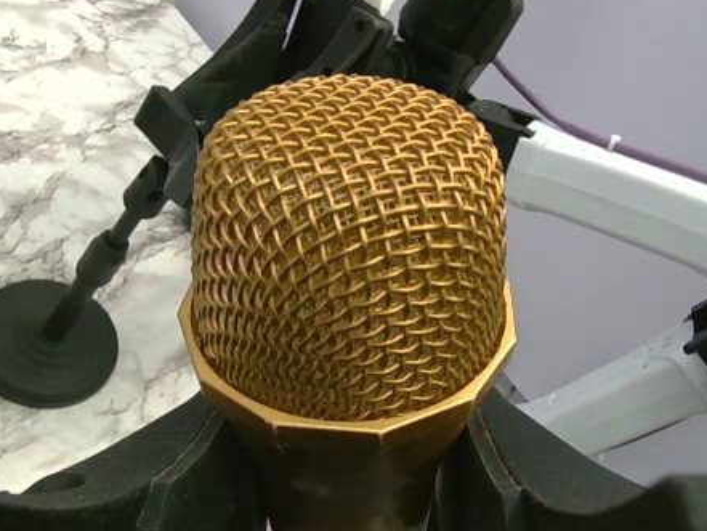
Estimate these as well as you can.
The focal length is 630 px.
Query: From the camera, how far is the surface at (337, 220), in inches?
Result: 3 in or so.
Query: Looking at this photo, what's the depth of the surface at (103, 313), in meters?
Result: Maybe 0.55 m.
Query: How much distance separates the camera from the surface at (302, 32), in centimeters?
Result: Roughly 40 cm.
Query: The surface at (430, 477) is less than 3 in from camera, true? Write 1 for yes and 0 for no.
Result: 0
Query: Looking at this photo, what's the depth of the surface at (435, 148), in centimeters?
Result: Estimated at 8 cm.
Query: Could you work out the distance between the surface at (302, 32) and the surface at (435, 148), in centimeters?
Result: roughly 36 cm
